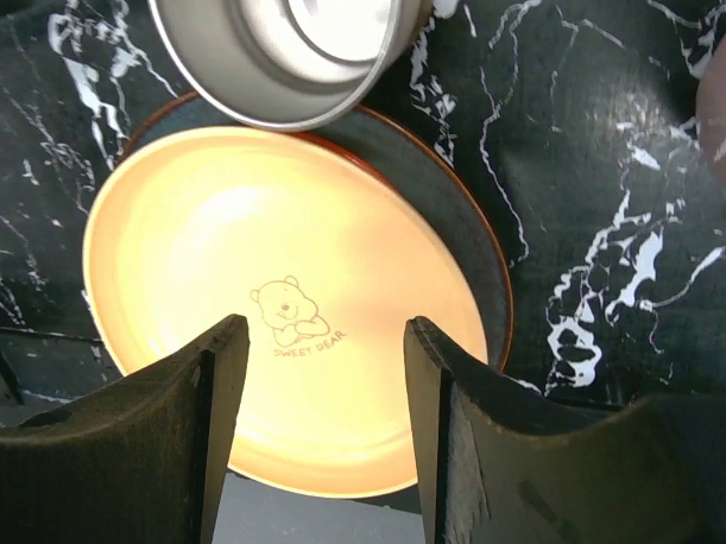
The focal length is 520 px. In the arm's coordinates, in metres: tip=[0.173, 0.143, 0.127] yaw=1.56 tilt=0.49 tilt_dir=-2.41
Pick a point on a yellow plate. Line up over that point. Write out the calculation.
Yellow plate: pixel (246, 226)
Spot straight below the gripper: (387, 230)
Offset right in the picture ≈ -0.068 m
Offset up in the picture ≈ -0.012 m
Picture right, in the arm's axes = (cos(yaw), sin(yaw)) = (cos(1.56), sin(1.56)) = (0.011, 1.000)
Picture up, in the arm's axes = (-sin(yaw), cos(yaw)) = (-1.000, 0.011)
Move = offset right × picture right + offset up × picture up = -0.068 × (0.011, 1.000) + (-0.012) × (-1.000, 0.011) = (0.011, -0.068) m
Target = tip + move = (0.173, 0.143) + (0.011, -0.068) = (0.184, 0.075) m
Length of the move = √(0.011² + (-0.068)²) = 0.069 m
Lined up to begin with (within 0.02 m)? 0.069 ≥ 0.02, so no
